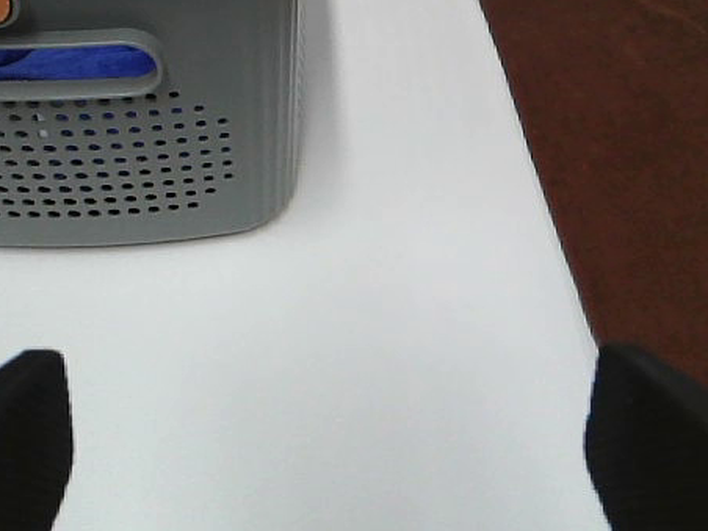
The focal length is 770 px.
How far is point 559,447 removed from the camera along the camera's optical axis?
15.31 inches

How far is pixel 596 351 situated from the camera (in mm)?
421

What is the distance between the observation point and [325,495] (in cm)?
36.9

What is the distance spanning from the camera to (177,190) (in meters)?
0.404

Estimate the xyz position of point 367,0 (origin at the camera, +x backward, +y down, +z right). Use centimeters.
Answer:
(-59.8, -20.9, 1.1)

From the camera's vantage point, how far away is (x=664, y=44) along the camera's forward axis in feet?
1.893

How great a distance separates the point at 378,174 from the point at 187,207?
0.131 metres

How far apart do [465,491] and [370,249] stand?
145 mm

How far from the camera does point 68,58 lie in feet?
1.255

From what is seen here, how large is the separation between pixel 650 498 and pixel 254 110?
29.7 cm

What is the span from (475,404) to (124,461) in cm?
17.3

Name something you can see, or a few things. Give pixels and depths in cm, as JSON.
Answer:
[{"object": "basket", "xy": [99, 157], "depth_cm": 37.2}]

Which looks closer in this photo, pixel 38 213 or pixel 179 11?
pixel 179 11

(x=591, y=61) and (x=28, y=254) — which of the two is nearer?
(x=28, y=254)

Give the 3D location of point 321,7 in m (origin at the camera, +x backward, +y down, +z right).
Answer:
(-0.590, -0.202, -0.025)

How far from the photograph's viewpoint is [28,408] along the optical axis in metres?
0.104

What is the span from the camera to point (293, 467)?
37.6 cm

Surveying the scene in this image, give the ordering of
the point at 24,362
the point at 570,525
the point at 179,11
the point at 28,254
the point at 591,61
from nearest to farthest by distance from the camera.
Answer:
the point at 24,362
the point at 179,11
the point at 570,525
the point at 28,254
the point at 591,61
